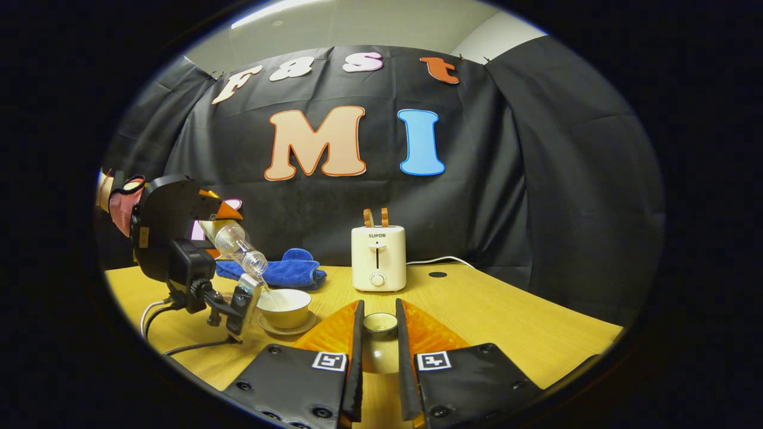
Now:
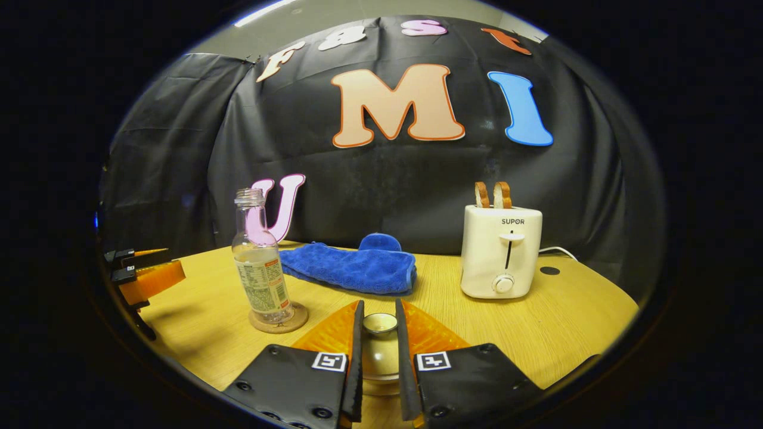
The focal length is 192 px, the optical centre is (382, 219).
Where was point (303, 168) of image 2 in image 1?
[240, 194]
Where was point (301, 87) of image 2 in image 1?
[246, 119]
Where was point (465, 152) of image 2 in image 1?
[366, 184]
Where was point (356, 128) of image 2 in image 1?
[283, 164]
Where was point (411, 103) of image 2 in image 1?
[327, 144]
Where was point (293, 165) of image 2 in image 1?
[232, 190]
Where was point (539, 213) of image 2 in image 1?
[401, 229]
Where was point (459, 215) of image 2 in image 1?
hidden
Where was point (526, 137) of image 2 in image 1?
[417, 169]
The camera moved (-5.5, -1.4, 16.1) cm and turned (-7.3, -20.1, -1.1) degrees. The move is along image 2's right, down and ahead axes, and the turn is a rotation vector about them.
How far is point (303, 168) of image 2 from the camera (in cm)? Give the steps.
In image 1: (240, 194)
Lens distortion: too large to triangulate
Estimated depth ≈ 59.5 cm
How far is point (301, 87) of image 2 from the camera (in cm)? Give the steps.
In image 1: (246, 119)
Lens distortion: too large to triangulate
Estimated depth ≈ 54.1 cm
